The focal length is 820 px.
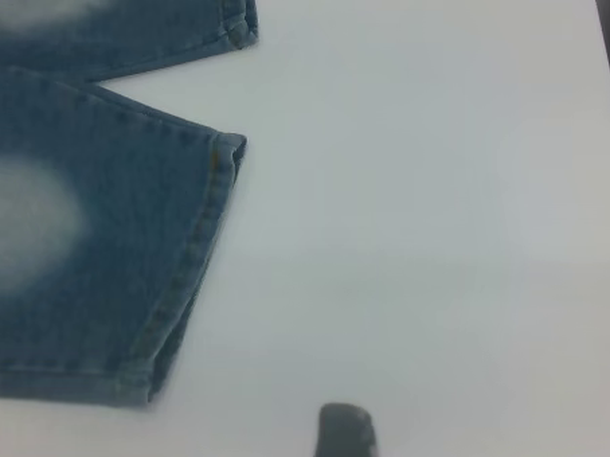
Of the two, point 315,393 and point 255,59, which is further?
point 255,59

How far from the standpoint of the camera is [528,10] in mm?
591

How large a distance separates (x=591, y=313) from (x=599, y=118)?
144 mm

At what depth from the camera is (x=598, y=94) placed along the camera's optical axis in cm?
54.8

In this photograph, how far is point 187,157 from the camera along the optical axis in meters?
0.511

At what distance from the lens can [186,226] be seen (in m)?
0.484

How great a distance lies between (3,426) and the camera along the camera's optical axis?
1.355ft

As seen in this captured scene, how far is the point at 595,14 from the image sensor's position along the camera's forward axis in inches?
23.22

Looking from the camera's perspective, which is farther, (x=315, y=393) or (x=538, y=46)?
(x=538, y=46)

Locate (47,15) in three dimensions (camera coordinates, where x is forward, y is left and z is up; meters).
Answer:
(0.585, 0.185, 0.153)

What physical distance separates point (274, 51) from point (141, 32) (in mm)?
96

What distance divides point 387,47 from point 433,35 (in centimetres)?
3.4

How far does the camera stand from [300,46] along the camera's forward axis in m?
0.569

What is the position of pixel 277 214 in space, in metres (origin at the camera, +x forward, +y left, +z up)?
(0.490, 0.017, 0.008)

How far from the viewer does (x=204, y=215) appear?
0.488m

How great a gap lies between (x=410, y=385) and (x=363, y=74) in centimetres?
22.4

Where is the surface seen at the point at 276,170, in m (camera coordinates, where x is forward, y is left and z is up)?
(0.509, 0.018, 0.036)

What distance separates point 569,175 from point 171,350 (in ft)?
0.862

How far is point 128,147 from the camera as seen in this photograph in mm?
515

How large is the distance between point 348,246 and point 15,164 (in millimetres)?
215
